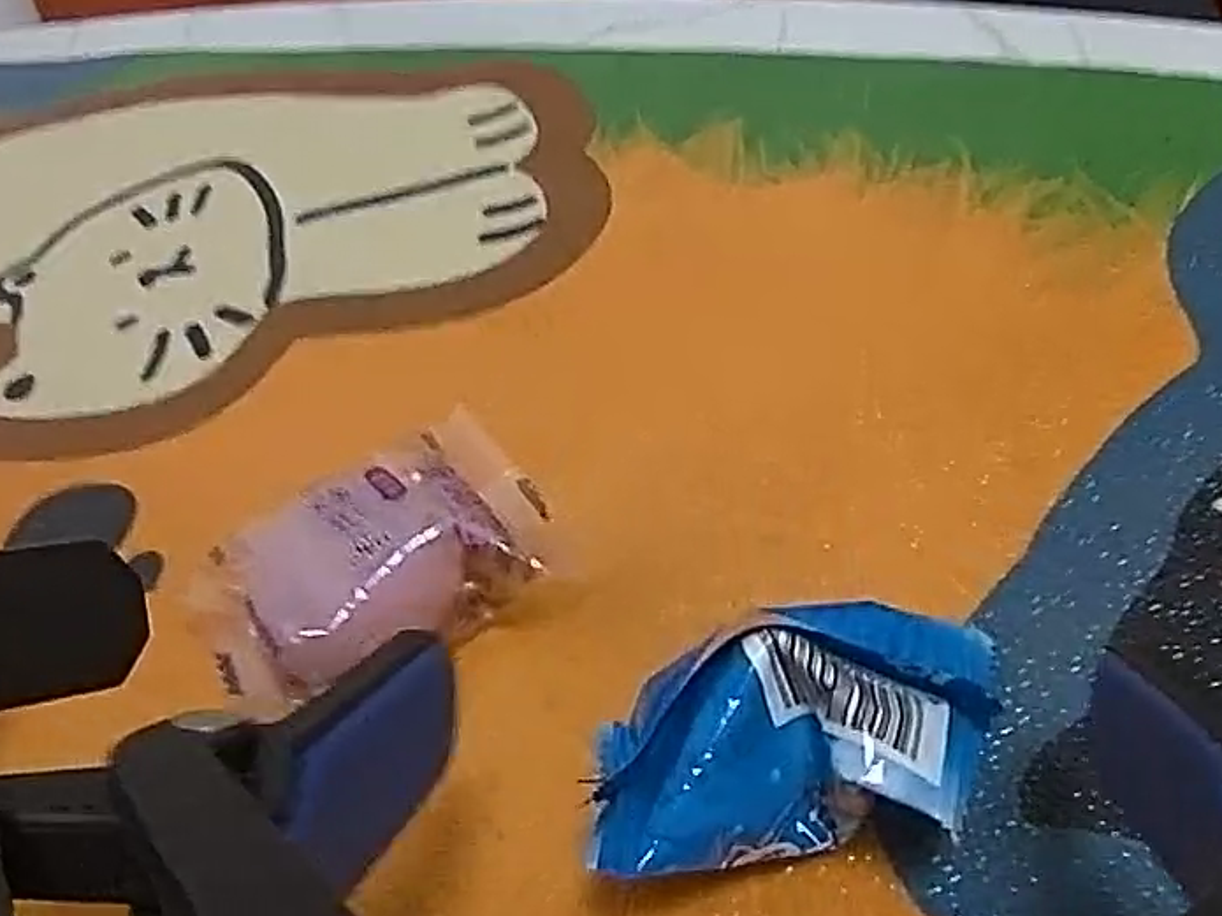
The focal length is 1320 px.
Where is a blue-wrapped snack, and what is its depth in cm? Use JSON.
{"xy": [763, 739], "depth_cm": 16.5}
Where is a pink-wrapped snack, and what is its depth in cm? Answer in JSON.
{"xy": [431, 533], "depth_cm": 21.0}
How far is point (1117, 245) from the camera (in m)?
0.269
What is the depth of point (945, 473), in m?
0.229
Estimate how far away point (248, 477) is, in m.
0.264
